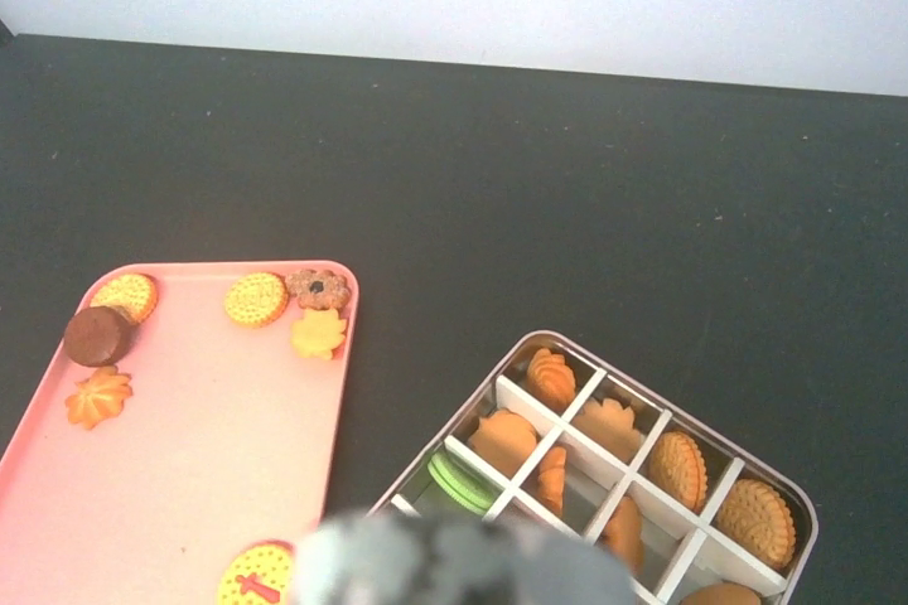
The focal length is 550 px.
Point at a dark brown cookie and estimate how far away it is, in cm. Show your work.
Position in the image: (319, 290)
Endpoints: (289, 289), (349, 289)
Size in the image = 349 - 289 = 60 px
Physical size ~ 4.7 cm
Depth = focal length * physical size / size in the image = 550 * 4.7 / 60 = 43.1 cm
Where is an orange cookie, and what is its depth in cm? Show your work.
Position in the image: (676, 460)
Endpoints: (655, 447), (706, 486)
Size in the image = sqrt((706 - 655)**2 + (486 - 447)**2) = 64 px
Physical size ~ 3.5 cm
Depth = focal length * physical size / size in the image = 550 * 3.5 / 64 = 30.1 cm
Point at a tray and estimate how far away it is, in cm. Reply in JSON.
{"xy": [126, 504], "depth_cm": 34.4}
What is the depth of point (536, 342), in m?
0.338
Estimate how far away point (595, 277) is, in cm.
42.0
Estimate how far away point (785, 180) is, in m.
0.464
